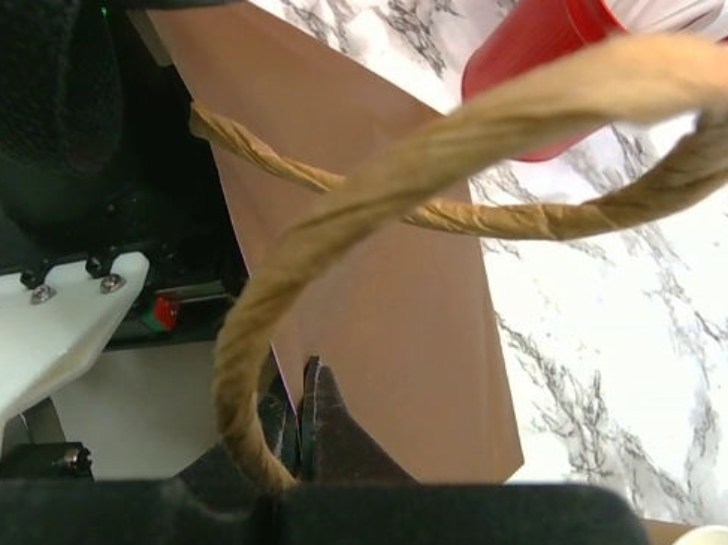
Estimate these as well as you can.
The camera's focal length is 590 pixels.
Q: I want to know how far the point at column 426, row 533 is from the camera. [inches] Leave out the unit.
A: 1.2
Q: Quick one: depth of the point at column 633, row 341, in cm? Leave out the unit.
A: 46.9
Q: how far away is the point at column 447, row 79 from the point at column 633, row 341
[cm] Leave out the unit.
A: 25.1
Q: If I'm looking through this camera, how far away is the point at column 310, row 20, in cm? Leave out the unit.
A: 44.4
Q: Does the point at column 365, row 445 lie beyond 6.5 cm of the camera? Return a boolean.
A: true
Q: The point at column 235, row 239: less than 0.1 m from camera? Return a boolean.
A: false
